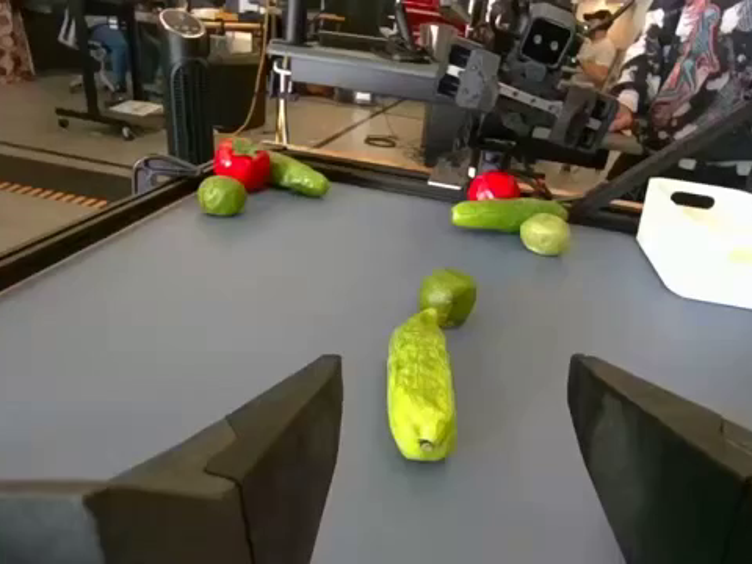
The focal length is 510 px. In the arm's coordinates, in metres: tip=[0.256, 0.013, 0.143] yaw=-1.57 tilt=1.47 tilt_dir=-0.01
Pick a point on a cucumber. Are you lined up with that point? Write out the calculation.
Cucumber: at (422, 398)
Where the gripper would land if lowered straight down: below the image
Error right in the image: about 0.011 m
Error up in the image: about 0.136 m
Image right, in the arm's axes = (cos(yaw), sin(yaw)) = (cos(-1.57), sin(-1.57)) = (0.001, -1.000)
Image up, in the arm's axes = (-sin(yaw), cos(yaw)) = (1.000, 0.001)
Move = error right * image right + error up * image up = 0.011 * (0.001, -1.000) + 0.136 * (1.000, 0.001) = (0.136, -0.011) m
Goal = tip + move = (0.256, 0.013) + (0.136, -0.011) = (0.392, 0.002) m
Distance to move = sqrt(0.136^2 + (-0.011)^2) = 0.136 m
Lined up (within 0.02 m)? 0.136 >= 0.02, so no
